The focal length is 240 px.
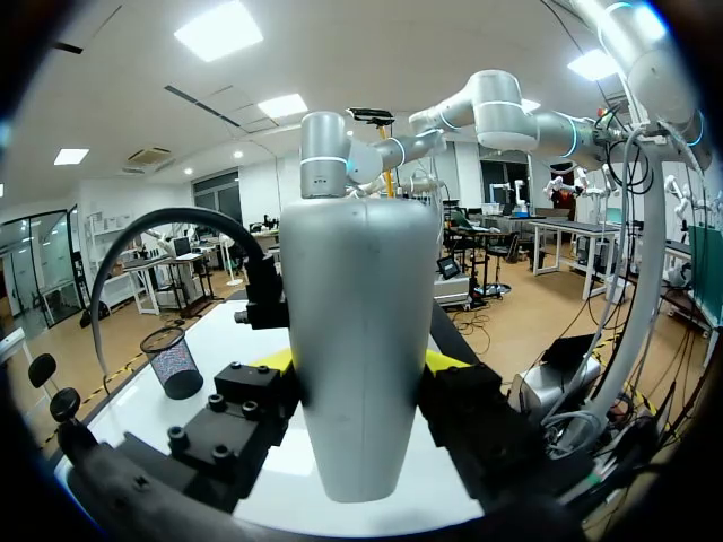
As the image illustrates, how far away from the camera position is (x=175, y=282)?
237.8 cm

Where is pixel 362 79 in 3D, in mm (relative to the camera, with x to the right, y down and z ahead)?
(13, -2265, 2290)

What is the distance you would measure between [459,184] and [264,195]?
454.4cm

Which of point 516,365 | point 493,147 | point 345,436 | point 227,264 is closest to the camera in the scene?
point 345,436

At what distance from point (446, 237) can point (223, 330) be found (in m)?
2.472

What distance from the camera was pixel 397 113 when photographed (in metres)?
3.440

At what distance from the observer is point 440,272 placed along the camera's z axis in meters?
2.229

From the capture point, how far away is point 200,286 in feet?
10.158

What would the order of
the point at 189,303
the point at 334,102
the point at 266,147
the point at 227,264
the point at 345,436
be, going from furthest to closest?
the point at 227,264 → the point at 266,147 → the point at 334,102 → the point at 189,303 → the point at 345,436

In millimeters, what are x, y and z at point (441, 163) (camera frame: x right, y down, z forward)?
(1837, -2316, 4919)

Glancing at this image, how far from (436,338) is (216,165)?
233.44 inches

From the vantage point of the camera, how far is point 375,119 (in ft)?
4.655

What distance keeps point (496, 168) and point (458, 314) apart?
460.6cm

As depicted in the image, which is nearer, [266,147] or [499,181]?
[266,147]

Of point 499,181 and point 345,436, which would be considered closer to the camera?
point 345,436

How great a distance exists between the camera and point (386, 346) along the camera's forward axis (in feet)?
0.242

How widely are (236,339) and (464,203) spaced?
18.238 feet

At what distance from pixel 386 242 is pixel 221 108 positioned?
11.587 feet

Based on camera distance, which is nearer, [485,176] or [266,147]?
[266,147]

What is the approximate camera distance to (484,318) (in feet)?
6.230

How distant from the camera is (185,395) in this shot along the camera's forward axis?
256 mm

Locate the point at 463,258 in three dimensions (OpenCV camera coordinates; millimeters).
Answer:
(1222, -72, 2661)

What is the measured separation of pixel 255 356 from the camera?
1.302 feet
